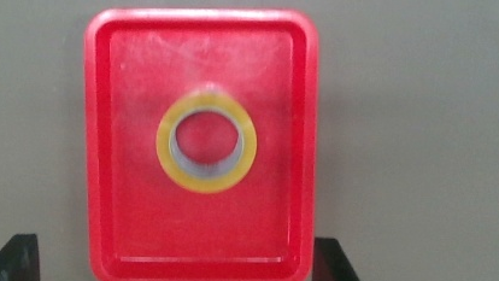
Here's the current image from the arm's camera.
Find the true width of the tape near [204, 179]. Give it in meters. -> About 0.111 meters
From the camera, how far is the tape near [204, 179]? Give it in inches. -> About 20.5 inches
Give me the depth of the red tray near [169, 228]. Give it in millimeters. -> About 577 millimeters
